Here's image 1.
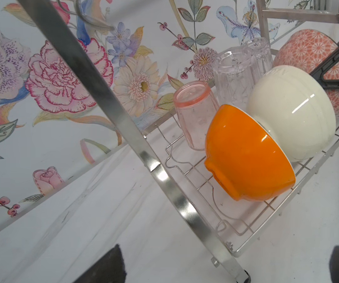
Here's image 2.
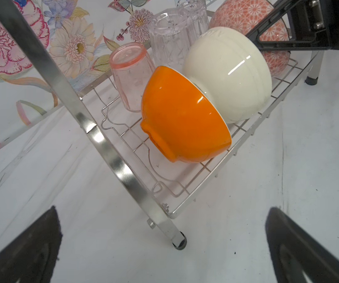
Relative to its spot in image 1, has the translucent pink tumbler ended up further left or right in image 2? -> left
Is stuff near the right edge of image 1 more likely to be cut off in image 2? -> no
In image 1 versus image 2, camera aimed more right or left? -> left
